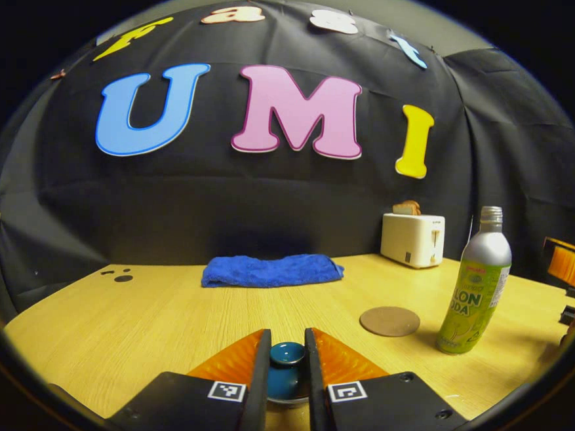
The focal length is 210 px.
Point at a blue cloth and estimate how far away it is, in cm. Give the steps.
Pixel: (240, 271)
Edge pixels: (203, 273), (343, 269)
Span in the image = √((343 - 203)² + (273 - 269)²) = 140 px
Actual span ≈ 32.1 cm
Distance = focal length · actual span / span in the image = 210 · 32.1 / 140 = 48.1 cm
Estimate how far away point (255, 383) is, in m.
0.07
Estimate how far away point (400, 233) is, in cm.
57.1
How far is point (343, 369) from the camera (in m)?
0.08
